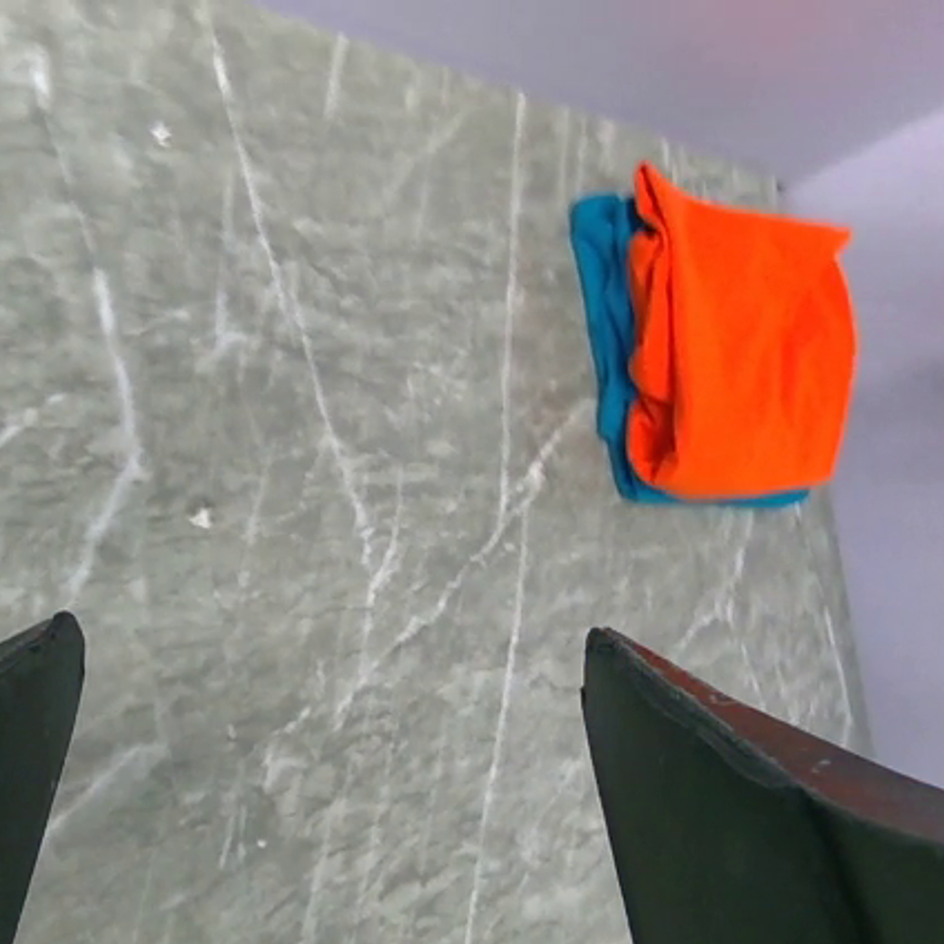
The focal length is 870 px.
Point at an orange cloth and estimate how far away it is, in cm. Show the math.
Position in the image: (746, 339)
Edge pixels: (738, 496), (742, 211)
Size in pixels = √((742 − 738)² + (496 − 211)²) = 285 px
Real size ≈ 20.4 cm
Depth = focal length × real size / size in pixels = 870 × 20.4 / 285 = 62.3 cm
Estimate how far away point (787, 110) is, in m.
0.684
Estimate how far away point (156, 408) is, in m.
0.419
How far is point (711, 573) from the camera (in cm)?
65.0
